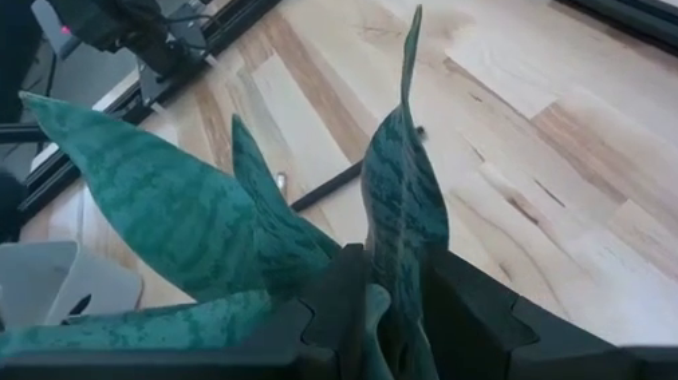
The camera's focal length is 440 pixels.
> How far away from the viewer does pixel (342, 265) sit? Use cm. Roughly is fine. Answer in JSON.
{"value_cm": 9}
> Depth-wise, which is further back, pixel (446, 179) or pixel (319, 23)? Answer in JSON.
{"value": "pixel (319, 23)"}
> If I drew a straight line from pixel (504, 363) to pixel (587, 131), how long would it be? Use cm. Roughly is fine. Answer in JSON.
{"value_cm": 28}
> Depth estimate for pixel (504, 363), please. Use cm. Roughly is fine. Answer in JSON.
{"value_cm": 6}
